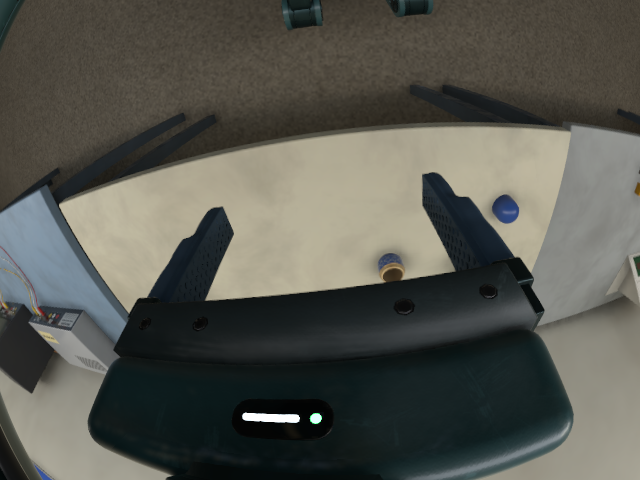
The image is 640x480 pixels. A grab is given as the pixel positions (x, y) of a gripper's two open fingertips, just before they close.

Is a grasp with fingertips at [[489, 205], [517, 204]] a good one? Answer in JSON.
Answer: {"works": true}

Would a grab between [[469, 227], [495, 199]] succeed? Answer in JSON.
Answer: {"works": false, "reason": "slips"}

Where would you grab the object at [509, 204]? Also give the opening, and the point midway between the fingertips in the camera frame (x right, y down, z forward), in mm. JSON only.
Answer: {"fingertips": [[490, 220], [516, 193]], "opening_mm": 64, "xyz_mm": [302, -54, 390]}

